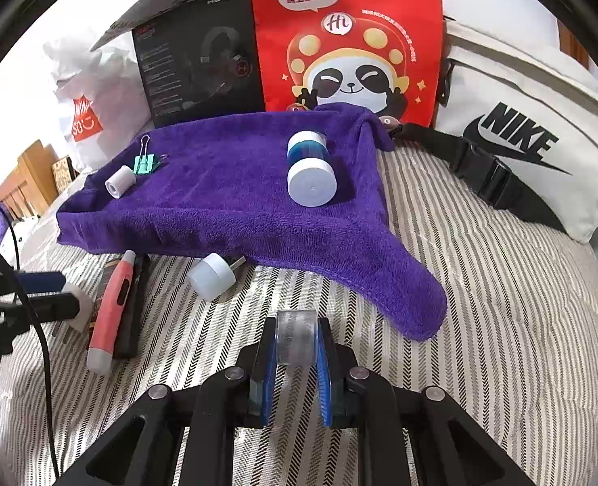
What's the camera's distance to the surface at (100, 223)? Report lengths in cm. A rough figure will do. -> 16
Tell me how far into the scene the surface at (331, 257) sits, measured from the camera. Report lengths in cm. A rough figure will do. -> 13
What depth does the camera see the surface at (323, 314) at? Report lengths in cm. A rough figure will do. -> 13
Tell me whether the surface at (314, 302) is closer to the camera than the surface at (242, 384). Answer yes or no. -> No
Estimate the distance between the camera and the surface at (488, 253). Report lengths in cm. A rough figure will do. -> 15
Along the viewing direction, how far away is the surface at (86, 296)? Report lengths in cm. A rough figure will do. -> 13
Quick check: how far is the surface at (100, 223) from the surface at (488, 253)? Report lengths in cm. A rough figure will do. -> 32
